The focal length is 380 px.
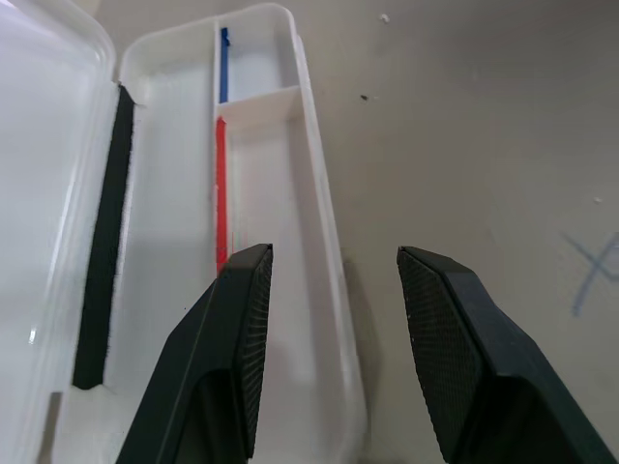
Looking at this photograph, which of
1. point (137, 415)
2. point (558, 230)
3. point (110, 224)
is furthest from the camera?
point (110, 224)

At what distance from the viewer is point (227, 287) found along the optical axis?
0.074 metres

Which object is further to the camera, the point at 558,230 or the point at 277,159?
the point at 277,159

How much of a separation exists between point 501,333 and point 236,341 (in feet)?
0.144

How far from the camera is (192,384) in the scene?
0.059m

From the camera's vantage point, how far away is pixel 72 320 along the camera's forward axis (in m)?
0.141

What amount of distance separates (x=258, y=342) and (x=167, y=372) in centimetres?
1.8

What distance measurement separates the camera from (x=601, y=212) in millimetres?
126

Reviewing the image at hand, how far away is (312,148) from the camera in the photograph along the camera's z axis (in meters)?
0.156

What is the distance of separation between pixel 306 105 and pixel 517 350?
129 mm

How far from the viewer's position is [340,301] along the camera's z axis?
0.409 ft

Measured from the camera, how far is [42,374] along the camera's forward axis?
0.431 feet

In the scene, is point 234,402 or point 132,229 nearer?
point 234,402

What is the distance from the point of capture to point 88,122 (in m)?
0.178

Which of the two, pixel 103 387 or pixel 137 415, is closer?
pixel 137 415

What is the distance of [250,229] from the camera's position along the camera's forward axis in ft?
0.498

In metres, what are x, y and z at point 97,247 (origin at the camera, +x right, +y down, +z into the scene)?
(-0.086, 0.006, 0.154)

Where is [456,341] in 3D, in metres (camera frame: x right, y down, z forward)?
(0.026, 0.019, 0.066)

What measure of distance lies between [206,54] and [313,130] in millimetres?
87

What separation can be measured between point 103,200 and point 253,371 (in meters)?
0.128

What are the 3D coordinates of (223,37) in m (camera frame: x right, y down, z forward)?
(-0.044, -0.101, 0.194)

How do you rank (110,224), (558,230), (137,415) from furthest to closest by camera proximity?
(110,224)
(558,230)
(137,415)

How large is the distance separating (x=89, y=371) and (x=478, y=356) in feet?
0.443
